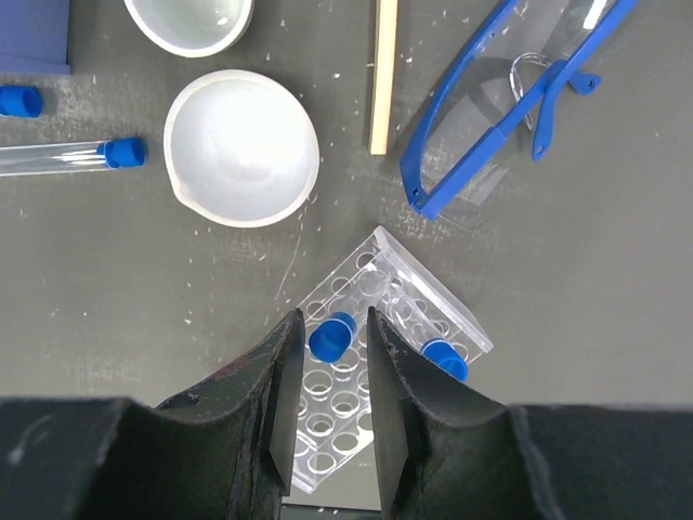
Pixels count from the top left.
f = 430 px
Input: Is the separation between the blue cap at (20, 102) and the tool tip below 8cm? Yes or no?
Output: no
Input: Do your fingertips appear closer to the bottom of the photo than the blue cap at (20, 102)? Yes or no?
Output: yes
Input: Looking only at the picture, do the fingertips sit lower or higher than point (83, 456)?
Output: higher
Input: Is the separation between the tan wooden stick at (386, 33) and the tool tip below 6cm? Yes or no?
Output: no
